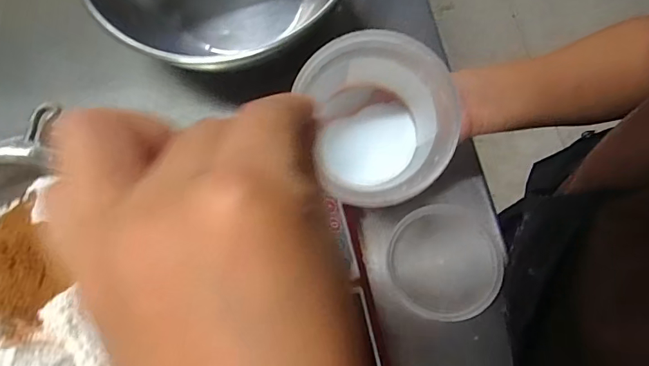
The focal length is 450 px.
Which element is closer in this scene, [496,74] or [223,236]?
[223,236]

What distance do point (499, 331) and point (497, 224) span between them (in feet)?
0.326

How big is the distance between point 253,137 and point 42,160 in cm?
20.7

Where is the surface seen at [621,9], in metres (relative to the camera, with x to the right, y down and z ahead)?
(0.980, -0.570, 1.469)

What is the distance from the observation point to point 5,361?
0.204 meters

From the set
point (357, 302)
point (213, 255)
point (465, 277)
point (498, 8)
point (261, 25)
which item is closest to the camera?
point (213, 255)

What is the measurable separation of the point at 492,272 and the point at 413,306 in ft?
0.268

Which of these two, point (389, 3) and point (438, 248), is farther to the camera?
point (389, 3)

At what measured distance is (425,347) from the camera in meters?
0.413

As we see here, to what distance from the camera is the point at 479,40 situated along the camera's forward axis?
1.468 meters

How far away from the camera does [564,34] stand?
1.502 metres

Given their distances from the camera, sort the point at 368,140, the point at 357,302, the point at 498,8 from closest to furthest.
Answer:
the point at 368,140, the point at 357,302, the point at 498,8

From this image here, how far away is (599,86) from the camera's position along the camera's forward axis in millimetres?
353

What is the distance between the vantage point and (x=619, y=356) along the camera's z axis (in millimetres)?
233

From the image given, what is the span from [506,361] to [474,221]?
5.07 inches

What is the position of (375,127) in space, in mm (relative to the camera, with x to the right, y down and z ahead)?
(38, -42, 339)

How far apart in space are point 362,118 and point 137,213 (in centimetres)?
26.6

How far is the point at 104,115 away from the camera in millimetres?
112

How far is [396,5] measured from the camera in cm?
53.8

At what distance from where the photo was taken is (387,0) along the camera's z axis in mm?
533

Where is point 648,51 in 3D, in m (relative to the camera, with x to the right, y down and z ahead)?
(0.255, -0.103, 0.351)

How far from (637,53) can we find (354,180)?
24.8cm

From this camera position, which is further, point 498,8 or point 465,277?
point 498,8
